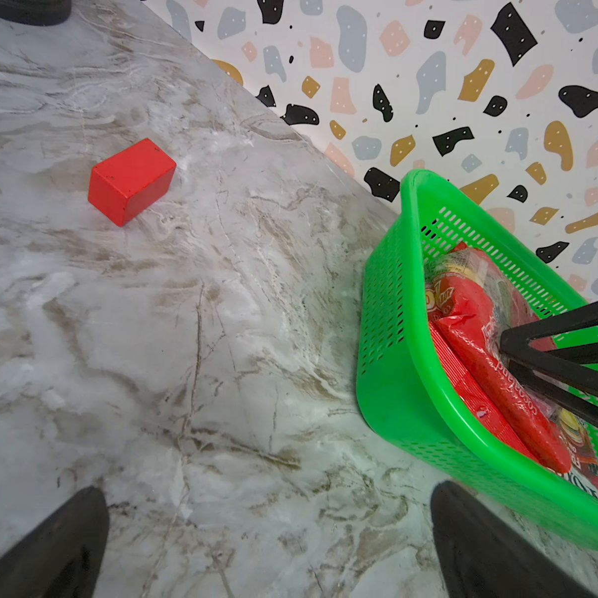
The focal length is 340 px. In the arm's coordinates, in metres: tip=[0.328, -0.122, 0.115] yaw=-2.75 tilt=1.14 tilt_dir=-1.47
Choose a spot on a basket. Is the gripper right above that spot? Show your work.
Basket: pixel (386, 321)
Spot straight below the gripper: (163, 524)
Offset right in the picture ≈ 0.129 m
Offset up in the picture ≈ 0.120 m
Picture right, in the arm's axes = (cos(yaw), sin(yaw)) = (cos(-2.75), sin(-2.75)) = (-0.924, -0.382)
Picture up, in the arm's axes = (-sin(yaw), cos(yaw)) = (0.382, -0.924)
Move = offset right × picture right + offset up × picture up = 0.129 × (-0.924, -0.382) + 0.120 × (0.382, -0.924) = (-0.073, -0.160) m
Goal = tip + move = (0.328, -0.122) + (-0.073, -0.160) = (0.255, -0.282) m
Distance to move = √((-0.073)² + (-0.160)²) = 0.176 m
Lined up (within 0.02 m)? 0.176 ≥ 0.02, so no
